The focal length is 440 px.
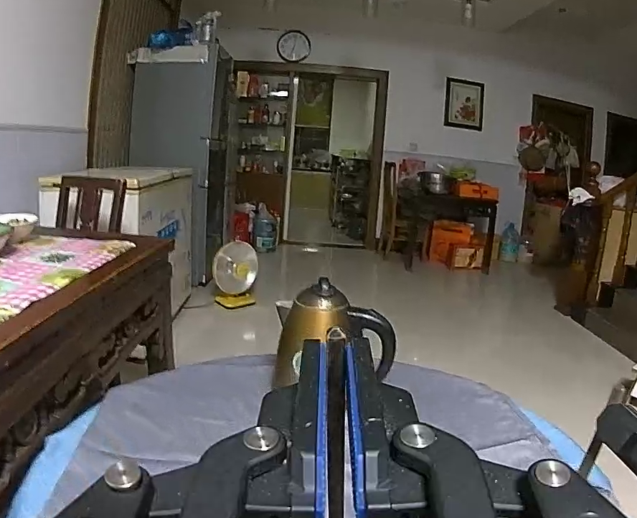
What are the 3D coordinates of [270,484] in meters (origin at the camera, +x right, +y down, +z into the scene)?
(-0.009, 0.043, 0.075)

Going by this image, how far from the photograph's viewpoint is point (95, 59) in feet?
7.498

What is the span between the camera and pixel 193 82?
9.398 feet

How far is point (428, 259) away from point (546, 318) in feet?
5.827

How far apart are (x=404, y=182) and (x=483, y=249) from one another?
3.574ft

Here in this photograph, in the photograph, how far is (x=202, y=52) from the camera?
2.812 m

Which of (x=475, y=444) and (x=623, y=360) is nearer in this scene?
(x=475, y=444)

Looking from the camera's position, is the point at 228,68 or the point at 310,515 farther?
the point at 228,68

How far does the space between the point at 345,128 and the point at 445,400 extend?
4584mm

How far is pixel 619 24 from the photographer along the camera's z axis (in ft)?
11.676

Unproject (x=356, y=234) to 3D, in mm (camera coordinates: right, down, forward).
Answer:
(457, -293, 5242)

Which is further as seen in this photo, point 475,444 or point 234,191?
point 234,191

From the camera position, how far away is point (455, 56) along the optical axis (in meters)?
4.511

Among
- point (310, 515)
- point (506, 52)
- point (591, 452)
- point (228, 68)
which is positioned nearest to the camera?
point (310, 515)

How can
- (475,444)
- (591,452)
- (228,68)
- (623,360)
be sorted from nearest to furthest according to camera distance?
(591,452) < (475,444) < (623,360) < (228,68)

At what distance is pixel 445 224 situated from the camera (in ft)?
14.724

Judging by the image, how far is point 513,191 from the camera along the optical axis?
190.80 inches

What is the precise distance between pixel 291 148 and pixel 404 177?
131.5 cm

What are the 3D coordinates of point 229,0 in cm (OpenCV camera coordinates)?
(-97.6, -275.7, 407.0)

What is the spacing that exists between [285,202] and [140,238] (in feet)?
12.837

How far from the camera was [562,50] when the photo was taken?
174.60 inches

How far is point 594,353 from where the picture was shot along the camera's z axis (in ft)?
7.707

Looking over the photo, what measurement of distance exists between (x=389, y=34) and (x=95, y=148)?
3478 mm
